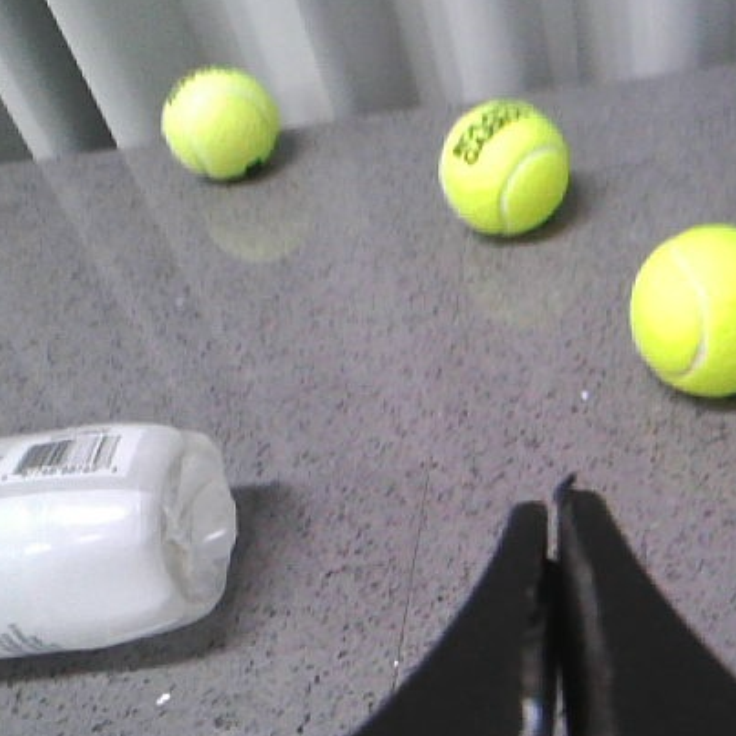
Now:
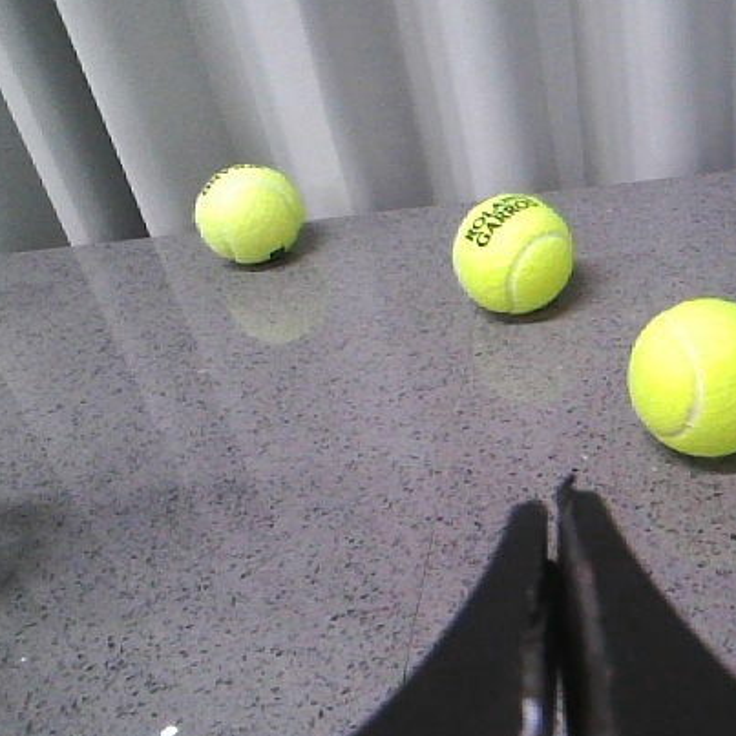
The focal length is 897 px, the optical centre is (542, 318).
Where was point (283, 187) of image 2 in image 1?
[256, 93]
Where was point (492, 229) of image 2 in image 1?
[480, 144]
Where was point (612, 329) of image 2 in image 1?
[611, 250]
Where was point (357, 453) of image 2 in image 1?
[346, 393]
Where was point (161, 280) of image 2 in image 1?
[132, 197]
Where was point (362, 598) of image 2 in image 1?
[356, 552]
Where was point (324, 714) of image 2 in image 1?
[320, 679]
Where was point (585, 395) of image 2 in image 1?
[583, 325]
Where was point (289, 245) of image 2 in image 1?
[265, 158]
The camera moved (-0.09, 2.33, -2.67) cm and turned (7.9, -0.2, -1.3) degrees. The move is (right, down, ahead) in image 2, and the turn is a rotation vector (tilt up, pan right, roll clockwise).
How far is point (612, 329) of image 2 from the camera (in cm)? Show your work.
Same point in image 1: (611, 250)
Lens distortion: small
With the camera's turn undone = (611, 250) rotated by (-7.9, 0.2, 1.3) degrees = (614, 375)
Disparity in y = 375 - 329 = 46 px
Pixels from centre = 375 - 318 = 57 px
Depth = (focal length * move down - pixels from centre * move ahead) / disparity = (897 * 2.33 - 57 * (-2.67)) / 46 = (2090.01 - (-152.19)) / 46 = 2242.2 / 46 = 48.7 cm
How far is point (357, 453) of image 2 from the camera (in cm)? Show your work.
Same point in image 1: (346, 393)
Lens distortion: small
With the camera's turn undone = (346, 393) rotated by (-7.9, 0.2, 1.3) degrees = (342, 515)
Disparity in y = 515 - 453 = 62 px
Pixels from centre = 515 - 318 = 197 px
Depth = (focal length * move down - pixels from centre * move ahead) / disparity = (897 * 2.33 - 197 * (-2.67)) / 62 = (2090.01 - (-525.99)) / 62 = 2616 / 62 = 42.2 cm
